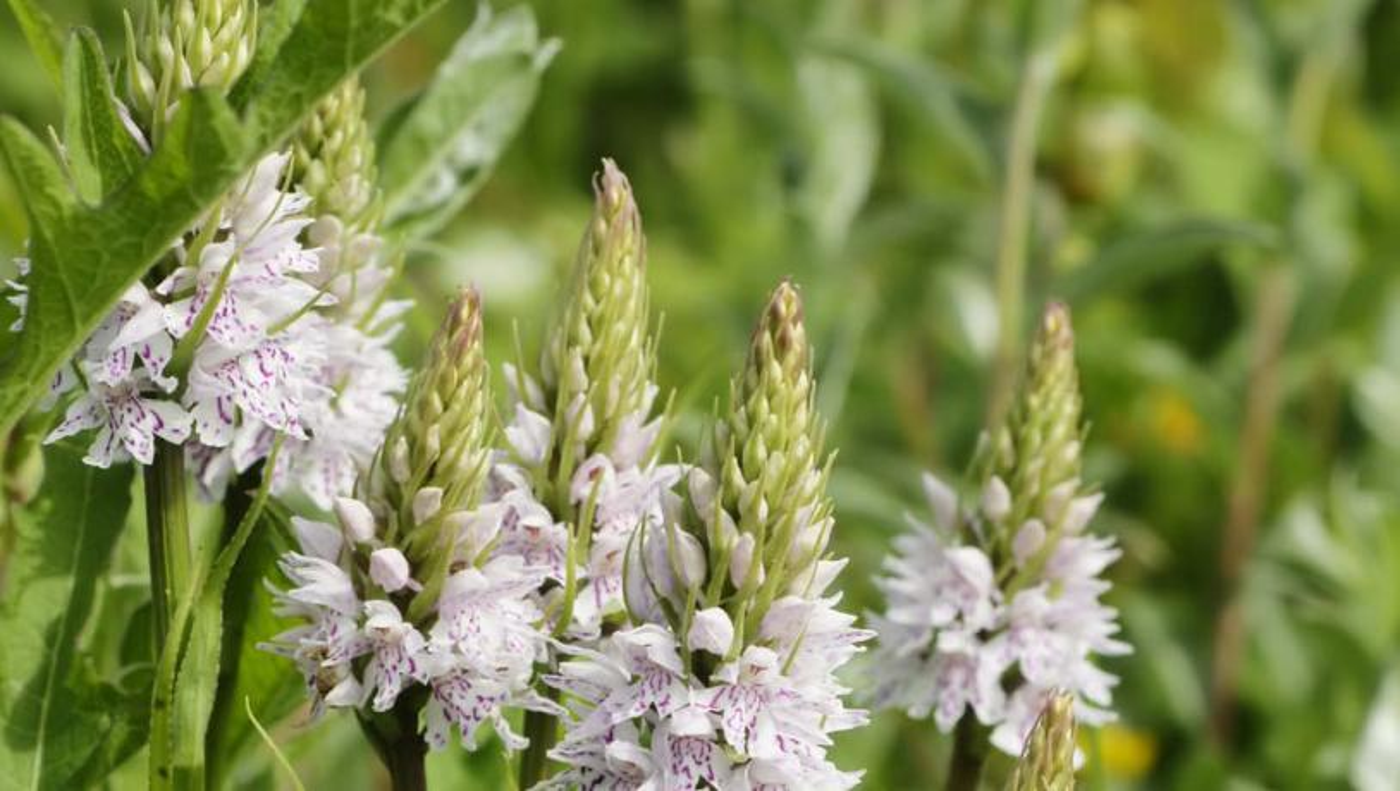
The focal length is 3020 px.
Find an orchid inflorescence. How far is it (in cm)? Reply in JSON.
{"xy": [1007, 573], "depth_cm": 42.8}
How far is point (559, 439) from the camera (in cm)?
37.9
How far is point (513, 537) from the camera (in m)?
0.376
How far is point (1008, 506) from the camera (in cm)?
42.2
